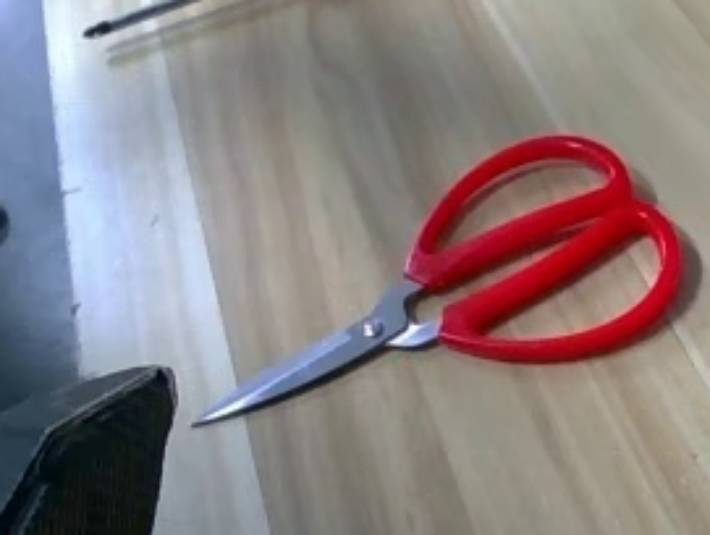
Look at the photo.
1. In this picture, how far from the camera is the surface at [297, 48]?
17.6 in.
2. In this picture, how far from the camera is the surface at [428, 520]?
11.5 in.
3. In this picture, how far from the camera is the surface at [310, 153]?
15.9 in.
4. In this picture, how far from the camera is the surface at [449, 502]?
11.6 in.
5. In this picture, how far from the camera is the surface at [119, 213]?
16.2 in.
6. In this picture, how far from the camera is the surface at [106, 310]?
14.9 in.
